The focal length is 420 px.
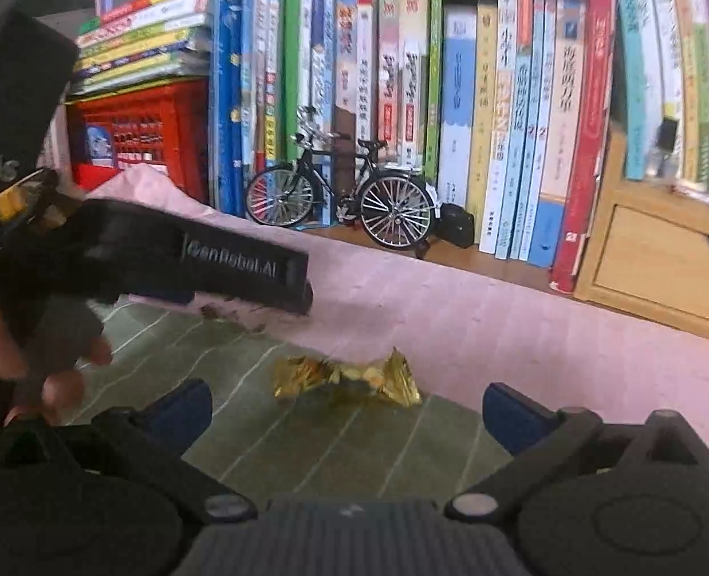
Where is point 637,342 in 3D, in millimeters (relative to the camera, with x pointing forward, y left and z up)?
(244, -193, -38)

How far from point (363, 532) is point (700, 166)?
0.369 meters

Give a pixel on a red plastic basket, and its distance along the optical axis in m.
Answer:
[145,126], 0.388 m

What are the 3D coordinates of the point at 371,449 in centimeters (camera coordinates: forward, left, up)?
(18.0, -0.8, -7.2)

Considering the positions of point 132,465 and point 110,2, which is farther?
point 110,2

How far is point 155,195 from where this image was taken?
39.5cm

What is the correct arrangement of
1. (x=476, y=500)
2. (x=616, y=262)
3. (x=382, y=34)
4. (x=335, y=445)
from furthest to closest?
(x=382, y=34) → (x=616, y=262) → (x=335, y=445) → (x=476, y=500)

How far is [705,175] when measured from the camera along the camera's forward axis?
252 mm

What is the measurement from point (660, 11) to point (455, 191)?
247mm

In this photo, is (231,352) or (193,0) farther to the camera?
(193,0)

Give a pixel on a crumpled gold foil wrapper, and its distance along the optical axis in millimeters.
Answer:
(350,376), 197 millimeters

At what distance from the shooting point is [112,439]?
7.0cm

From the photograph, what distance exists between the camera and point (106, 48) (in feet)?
1.234

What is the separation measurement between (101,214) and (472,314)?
8.90 inches

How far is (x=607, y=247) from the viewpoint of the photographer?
27.7cm

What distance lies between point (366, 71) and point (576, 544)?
0.350 meters

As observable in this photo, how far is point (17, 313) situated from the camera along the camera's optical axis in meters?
0.109

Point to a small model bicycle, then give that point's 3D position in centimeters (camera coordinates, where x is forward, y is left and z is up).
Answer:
[350,190], at (37.1, 0.3, 8.6)

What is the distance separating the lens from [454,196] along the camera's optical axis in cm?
36.1

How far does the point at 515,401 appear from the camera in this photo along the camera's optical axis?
97 millimetres

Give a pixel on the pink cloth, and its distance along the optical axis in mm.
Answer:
(556, 350), 242 mm

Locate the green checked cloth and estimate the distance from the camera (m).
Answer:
(333, 448), 0.181 m
